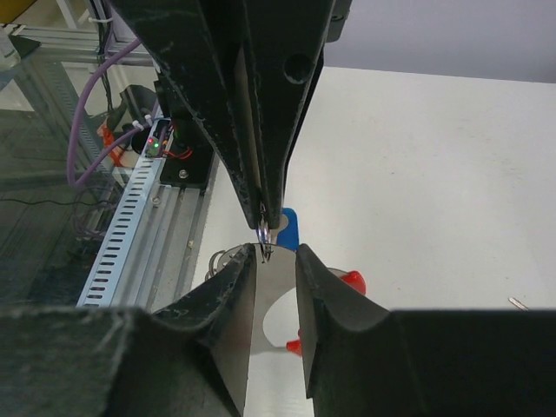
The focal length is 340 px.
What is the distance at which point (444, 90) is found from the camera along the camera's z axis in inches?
26.31

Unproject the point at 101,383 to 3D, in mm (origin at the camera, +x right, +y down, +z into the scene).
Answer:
(-16, 15, 30)

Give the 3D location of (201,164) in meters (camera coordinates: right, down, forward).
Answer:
(-0.117, -0.070, 0.514)

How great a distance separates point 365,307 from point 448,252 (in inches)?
16.63

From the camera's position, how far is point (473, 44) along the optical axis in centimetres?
70.5

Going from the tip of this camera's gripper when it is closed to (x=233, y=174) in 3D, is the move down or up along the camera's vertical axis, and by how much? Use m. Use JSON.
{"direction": "up", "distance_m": 0.031}

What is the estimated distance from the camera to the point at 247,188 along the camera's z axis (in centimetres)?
12.8

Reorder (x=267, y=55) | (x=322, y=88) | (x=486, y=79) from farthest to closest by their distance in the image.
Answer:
1. (x=486, y=79)
2. (x=322, y=88)
3. (x=267, y=55)

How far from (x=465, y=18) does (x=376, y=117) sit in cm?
29.5

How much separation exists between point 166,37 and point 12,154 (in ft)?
2.054

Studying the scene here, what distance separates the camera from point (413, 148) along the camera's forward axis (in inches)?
22.18

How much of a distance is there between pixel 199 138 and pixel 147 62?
1.017 feet

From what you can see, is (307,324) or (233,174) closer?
(307,324)

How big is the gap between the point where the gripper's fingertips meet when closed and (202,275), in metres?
0.287

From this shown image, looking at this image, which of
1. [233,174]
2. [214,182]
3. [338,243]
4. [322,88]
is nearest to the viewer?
[233,174]

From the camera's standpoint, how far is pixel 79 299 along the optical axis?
15.47 inches

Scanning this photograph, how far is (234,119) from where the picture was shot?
0.343 ft

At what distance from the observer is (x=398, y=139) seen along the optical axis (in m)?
0.577

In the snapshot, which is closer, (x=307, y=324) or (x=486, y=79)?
(x=307, y=324)

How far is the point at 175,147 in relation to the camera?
0.533 meters

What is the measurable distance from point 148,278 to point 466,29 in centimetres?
75.4

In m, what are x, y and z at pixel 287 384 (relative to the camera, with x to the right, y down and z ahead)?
(0.009, 0.179, 0.347)

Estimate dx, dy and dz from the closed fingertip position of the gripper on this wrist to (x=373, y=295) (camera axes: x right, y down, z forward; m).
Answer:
(0.115, 0.085, 0.259)

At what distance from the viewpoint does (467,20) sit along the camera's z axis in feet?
2.186

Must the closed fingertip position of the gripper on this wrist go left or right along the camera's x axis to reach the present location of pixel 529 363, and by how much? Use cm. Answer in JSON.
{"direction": "right", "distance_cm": 2.5}

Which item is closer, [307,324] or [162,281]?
[307,324]

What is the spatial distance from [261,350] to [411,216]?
27.7 centimetres
